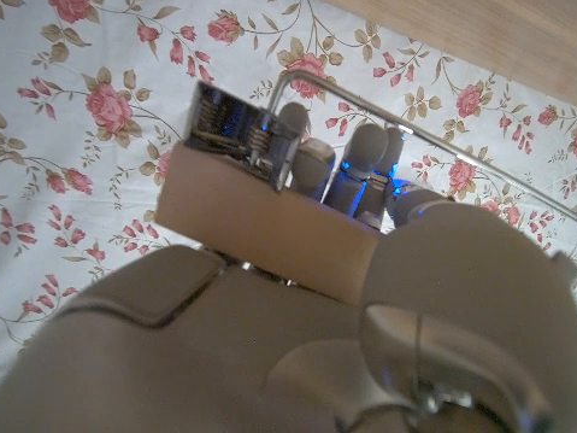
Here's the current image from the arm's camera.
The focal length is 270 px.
Q1. From the camera, how far is the spot at pixel (524, 37)? Answer in a sentence.
A1. As far as I can tell, the spot at pixel (524, 37) is 29 centimetres from the camera.

Q2. From the camera, how far is the spot at pixel (520, 29)? Answer in a sentence.
A2. As far as I can tell, the spot at pixel (520, 29) is 27 centimetres from the camera.

Q3. From the camera, how far is the spot at pixel (498, 151)? Answer in a sentence.
A3. As far as I can tell, the spot at pixel (498, 151) is 47 centimetres from the camera.

Q4. From the camera, how far is the spot at pixel (490, 182)? Answer in a sentence.
A4. As far as I can tell, the spot at pixel (490, 182) is 49 centimetres from the camera.

